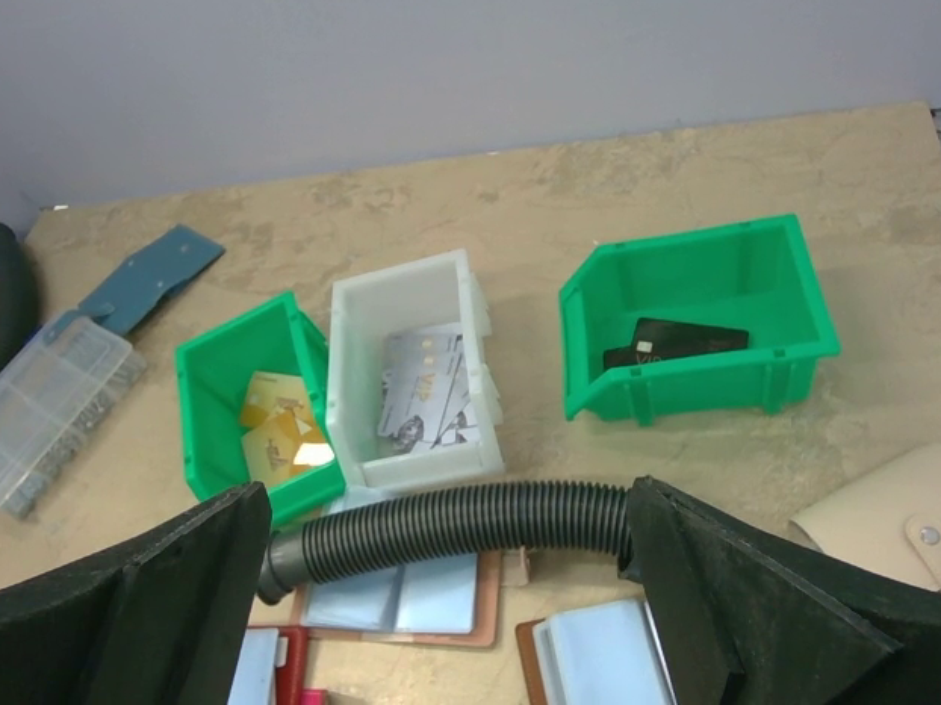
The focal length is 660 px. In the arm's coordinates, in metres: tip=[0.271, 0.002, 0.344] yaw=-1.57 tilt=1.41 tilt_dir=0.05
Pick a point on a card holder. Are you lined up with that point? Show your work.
Card holder: at (920, 522)
Where the gripper would land if it went straight down: below the image
Gap right in the image ≈ 0.190 m
Gap up in the image ≈ 0.089 m
Image right, in the arm's axes = (cos(yaw), sin(yaw)) = (cos(-1.57), sin(-1.57)) = (0.001, -1.000)
Image up, in the arm's axes = (-sin(yaw), cos(yaw)) = (1.000, 0.001)
Move = gap right × image right + gap up × image up = 0.190 × (0.001, -1.000) + 0.089 × (1.000, 0.001) = (0.089, -0.190) m
Goal = tip + move = (0.271, 0.002) + (0.089, -0.190) = (0.360, -0.188) m
Distance to move = √(0.089² + (-0.190)²) = 0.210 m
Lined up (within 0.02 m)? 0.210 ≥ 0.02, so no
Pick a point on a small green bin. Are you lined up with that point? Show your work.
Small green bin: at (728, 274)
Where the gripper would land if it went straight down: below the image
Gap right in the image ≈ 0.135 m
Gap up in the image ≈ 0.296 m
Image right, in the arm's axes = (cos(yaw), sin(yaw)) = (cos(-1.57), sin(-1.57)) = (0.001, -1.000)
Image up, in the arm's axes = (-sin(yaw), cos(yaw)) = (1.000, 0.001)
Move = gap right × image right + gap up × image up = 0.135 × (0.001, -1.000) + 0.296 × (1.000, 0.001) = (0.296, -0.135) m
Goal = tip + move = (0.271, 0.002) + (0.296, -0.135) = (0.567, -0.133) m
Distance to move = √(0.296² + (-0.135)²) = 0.325 m
Lined up (within 0.02 m)? 0.325 ≥ 0.02, so no
